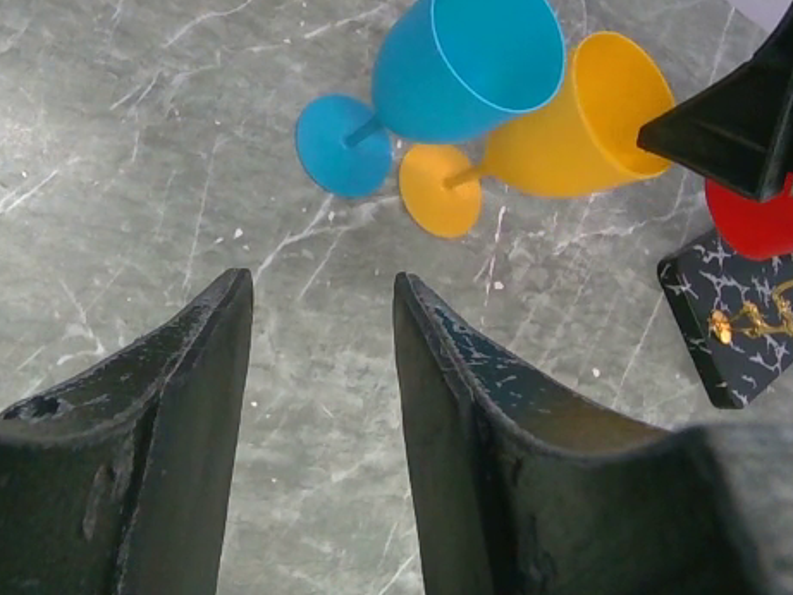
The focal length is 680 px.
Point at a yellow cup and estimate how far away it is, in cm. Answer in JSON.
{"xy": [568, 148], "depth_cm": 34.8}
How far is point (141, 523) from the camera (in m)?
0.067
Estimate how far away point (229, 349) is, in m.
0.118
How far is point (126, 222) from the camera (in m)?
0.384
